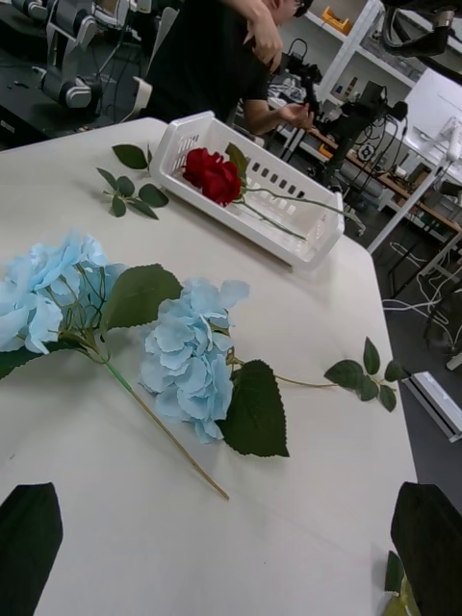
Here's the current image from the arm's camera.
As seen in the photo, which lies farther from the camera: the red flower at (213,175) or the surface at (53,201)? Between the surface at (53,201) and the red flower at (213,175), the one that lies farther from the camera is the red flower at (213,175).
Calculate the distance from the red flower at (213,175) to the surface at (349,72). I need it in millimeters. Measured point to point, the red flower at (213,175) and the surface at (349,72) are 5197 mm apart.
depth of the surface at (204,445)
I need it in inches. The distance between the lens and the surface at (204,445) is 14.4 in.
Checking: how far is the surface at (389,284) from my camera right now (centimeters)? The camera is separated from the surface at (389,284) by 342.6 cm.
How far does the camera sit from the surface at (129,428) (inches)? The distance from the camera to the surface at (129,428) is 13.4 in.
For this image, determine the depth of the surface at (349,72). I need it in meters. The distance from the camera to the surface at (349,72) is 4.835 m.
